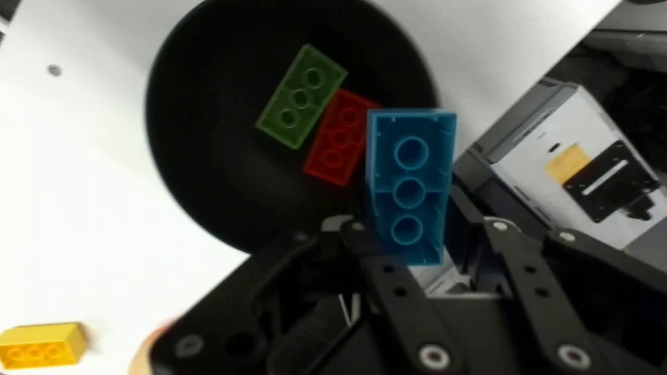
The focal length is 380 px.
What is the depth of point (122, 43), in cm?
25.9
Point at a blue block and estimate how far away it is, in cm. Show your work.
Pixel: (409, 173)
Endpoints: (366, 184), (449, 188)
Size in pixels = sqrt((449 - 366)^2 + (188 - 184)^2) = 83 px
Actual size: about 3.3 cm
Depth = focal length * actual size / size in pixels = 380 * 3.3 / 83 = 15.1 cm
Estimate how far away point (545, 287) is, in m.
0.090
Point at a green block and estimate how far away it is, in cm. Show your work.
Pixel: (301, 97)
Endpoints: (276, 139), (327, 56)
Size in pixels = sqrt((327 - 276)^2 + (139 - 56)^2) = 97 px
Actual size: about 6.5 cm
Depth = focal length * actual size / size in pixels = 380 * 6.5 / 97 = 25.5 cm
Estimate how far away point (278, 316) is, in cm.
10.7
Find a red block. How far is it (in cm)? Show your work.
Pixel: (341, 138)
Endpoints: (325, 180), (357, 94)
Size in pixels = sqrt((357 - 325)^2 + (180 - 94)^2) = 92 px
Actual size: about 6.2 cm
Depth = focal length * actual size / size in pixels = 380 * 6.2 / 92 = 25.6 cm
